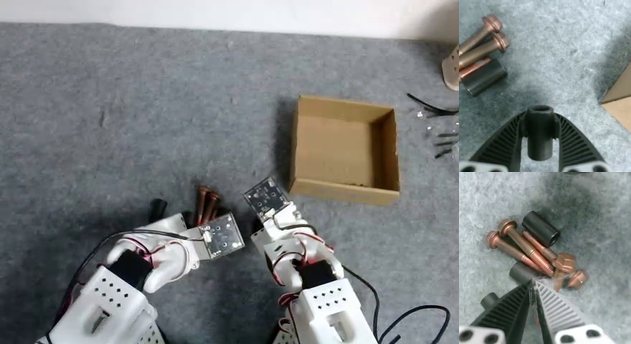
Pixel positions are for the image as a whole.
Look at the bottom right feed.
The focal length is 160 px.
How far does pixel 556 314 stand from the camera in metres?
0.090

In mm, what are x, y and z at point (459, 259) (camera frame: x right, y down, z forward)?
(-101, 1, 187)

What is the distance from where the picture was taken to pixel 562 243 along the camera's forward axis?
5.77 inches

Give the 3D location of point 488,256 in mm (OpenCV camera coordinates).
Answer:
(-61, -1, 173)

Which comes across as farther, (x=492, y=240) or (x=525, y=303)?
(x=492, y=240)

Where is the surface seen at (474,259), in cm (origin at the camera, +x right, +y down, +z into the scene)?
(-7.9, 0.1, 18.0)

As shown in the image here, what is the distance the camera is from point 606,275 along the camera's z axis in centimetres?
13.3

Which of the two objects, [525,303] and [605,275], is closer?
[525,303]

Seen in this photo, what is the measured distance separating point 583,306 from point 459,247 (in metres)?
0.152

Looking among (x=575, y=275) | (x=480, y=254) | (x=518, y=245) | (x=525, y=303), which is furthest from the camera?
(x=480, y=254)

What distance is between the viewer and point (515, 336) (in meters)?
0.086

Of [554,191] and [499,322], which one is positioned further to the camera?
[554,191]

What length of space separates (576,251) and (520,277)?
5.6 cm

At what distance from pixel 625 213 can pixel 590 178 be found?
0.138ft

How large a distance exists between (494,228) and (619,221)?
0.391 ft

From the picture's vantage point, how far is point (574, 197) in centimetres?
14.3

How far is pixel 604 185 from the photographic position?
0.135m

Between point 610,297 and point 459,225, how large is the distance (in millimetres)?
178

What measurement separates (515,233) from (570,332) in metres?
0.104

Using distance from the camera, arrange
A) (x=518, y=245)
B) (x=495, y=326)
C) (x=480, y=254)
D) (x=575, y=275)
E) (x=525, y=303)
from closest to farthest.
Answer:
(x=495, y=326) < (x=525, y=303) < (x=575, y=275) < (x=518, y=245) < (x=480, y=254)

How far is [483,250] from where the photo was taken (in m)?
0.176

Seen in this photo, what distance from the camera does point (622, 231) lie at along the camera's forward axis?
13.0cm

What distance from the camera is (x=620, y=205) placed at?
13.1cm
